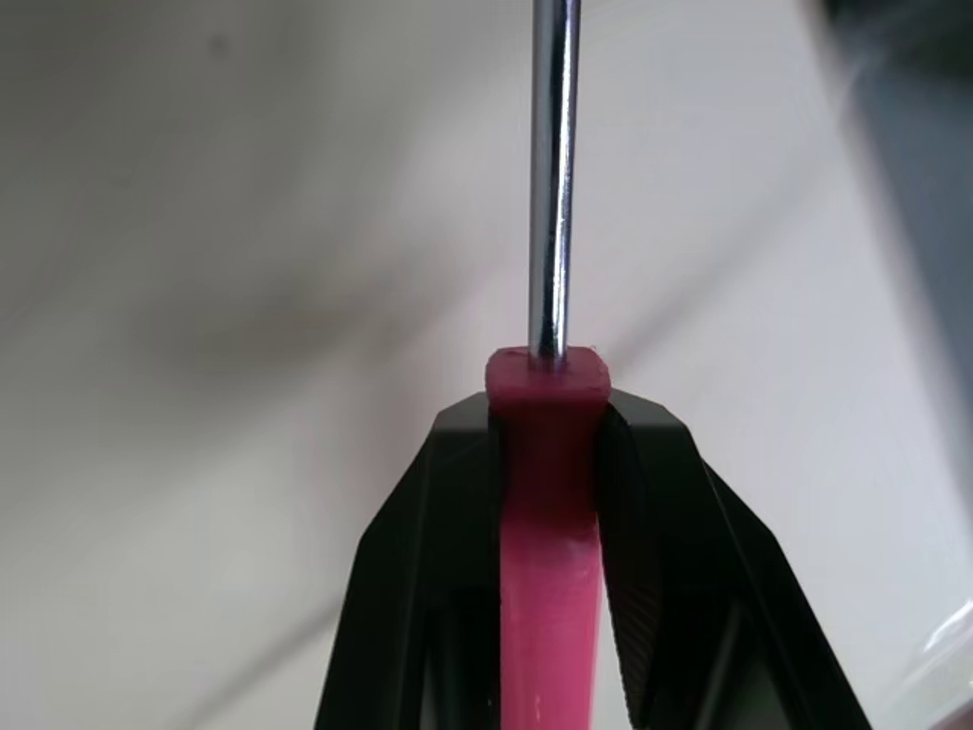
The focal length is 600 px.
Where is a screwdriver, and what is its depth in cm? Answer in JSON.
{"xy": [552, 198], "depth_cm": 8.2}
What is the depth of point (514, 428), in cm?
8.6
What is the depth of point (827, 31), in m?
0.13
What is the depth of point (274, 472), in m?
0.13
